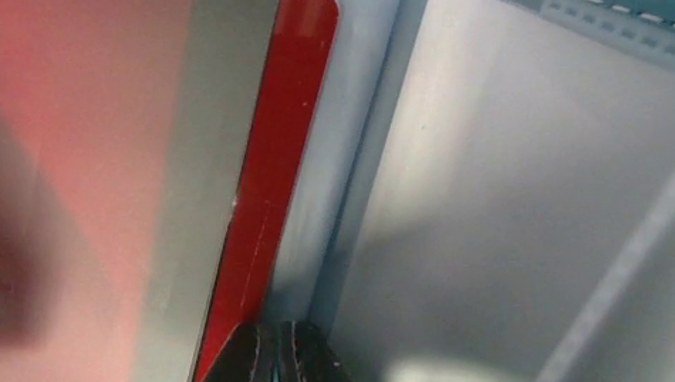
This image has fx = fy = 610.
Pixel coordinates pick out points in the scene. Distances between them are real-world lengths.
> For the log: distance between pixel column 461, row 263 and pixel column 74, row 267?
About 57 millimetres apart.
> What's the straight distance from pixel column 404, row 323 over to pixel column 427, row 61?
~36 millimetres
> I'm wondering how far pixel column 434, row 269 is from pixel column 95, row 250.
~50 millimetres
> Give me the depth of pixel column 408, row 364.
88 millimetres, roughly.
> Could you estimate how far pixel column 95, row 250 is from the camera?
90 millimetres, roughly.
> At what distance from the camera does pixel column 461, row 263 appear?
Looks like 79 millimetres.
